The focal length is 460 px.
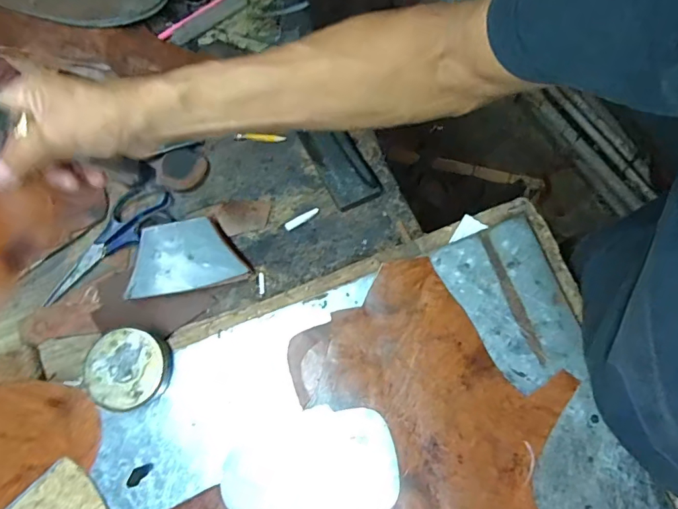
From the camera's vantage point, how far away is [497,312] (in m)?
0.458

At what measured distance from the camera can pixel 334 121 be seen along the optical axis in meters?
0.363

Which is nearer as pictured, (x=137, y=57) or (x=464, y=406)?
(x=464, y=406)

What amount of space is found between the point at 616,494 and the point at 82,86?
1.795ft

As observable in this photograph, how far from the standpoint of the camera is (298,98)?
348 millimetres

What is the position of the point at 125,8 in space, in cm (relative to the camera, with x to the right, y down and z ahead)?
(-28.0, -32.3, 60.9)

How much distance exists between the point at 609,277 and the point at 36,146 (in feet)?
1.592

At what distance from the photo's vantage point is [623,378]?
371 mm

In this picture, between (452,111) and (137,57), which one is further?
(137,57)

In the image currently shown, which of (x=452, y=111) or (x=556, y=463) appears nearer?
(x=452, y=111)

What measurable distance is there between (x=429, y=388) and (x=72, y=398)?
0.349m

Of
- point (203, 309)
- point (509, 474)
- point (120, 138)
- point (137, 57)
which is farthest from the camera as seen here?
point (137, 57)

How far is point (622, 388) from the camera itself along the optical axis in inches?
14.82

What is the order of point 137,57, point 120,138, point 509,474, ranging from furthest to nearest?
1. point 137,57
2. point 509,474
3. point 120,138

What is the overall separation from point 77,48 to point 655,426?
738mm

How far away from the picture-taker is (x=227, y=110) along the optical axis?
34.6cm

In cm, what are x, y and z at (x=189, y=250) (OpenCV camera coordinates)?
(-16.0, -0.4, 49.5)

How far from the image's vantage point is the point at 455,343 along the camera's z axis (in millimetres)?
450

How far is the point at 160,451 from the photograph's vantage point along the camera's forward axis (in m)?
0.446

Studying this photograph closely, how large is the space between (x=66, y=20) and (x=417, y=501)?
27.49 inches

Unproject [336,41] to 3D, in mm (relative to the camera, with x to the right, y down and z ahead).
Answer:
(-2, -154, 335)

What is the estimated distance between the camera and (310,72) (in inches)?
13.33

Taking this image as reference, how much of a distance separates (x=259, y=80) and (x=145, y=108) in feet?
0.272
